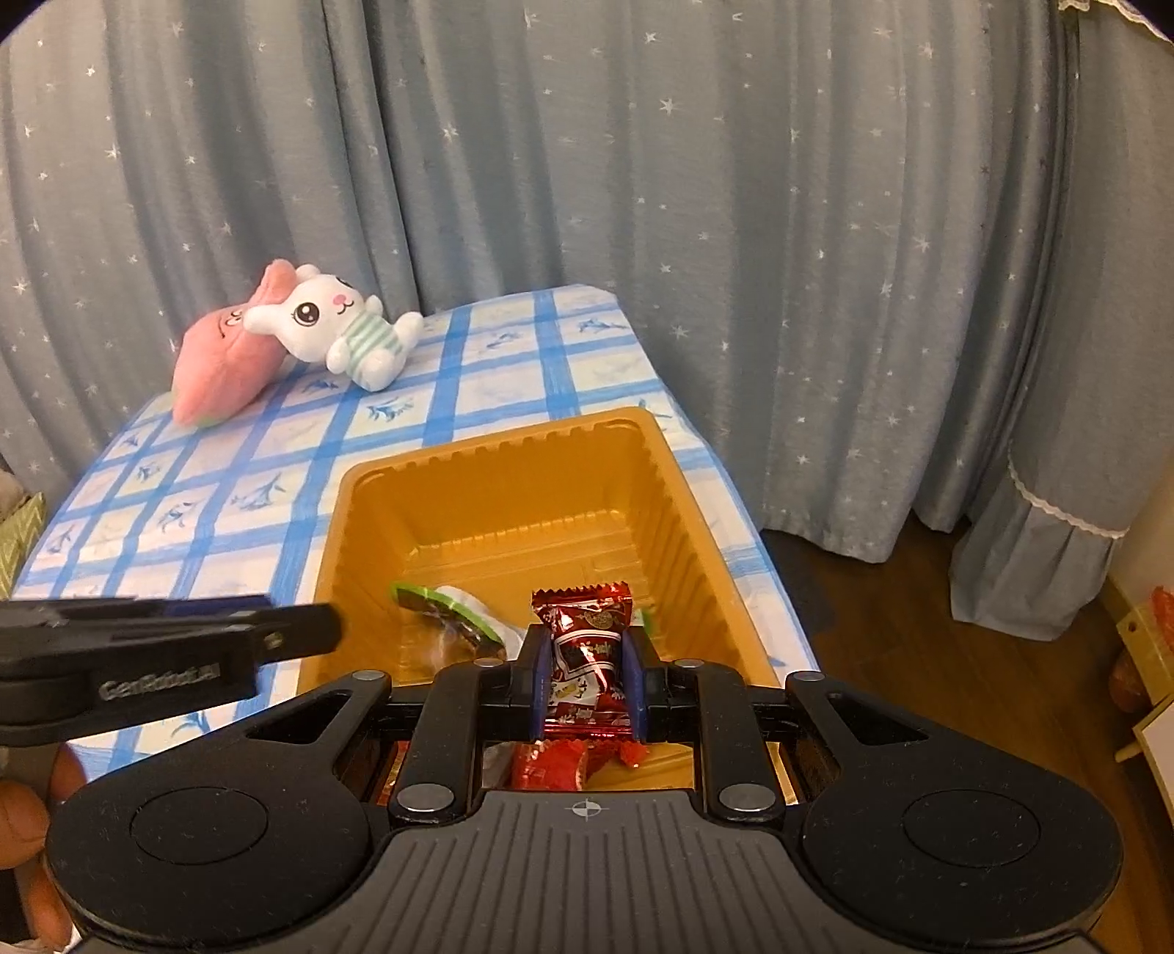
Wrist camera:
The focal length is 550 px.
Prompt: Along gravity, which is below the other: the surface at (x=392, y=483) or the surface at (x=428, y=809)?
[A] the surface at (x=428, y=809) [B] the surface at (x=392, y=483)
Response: [B]

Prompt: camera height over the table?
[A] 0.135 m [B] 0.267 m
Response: [B]

